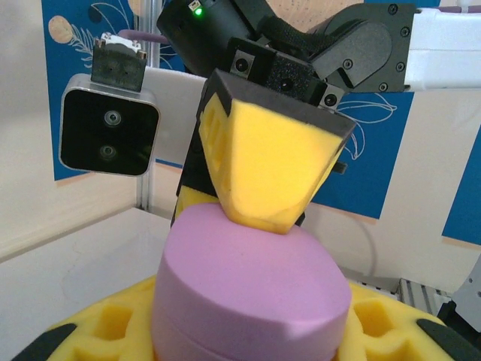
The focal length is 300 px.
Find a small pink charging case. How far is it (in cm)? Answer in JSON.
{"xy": [219, 313], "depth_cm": 5.0}
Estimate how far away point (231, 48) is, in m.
0.138
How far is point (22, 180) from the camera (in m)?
0.583
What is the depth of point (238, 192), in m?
0.076
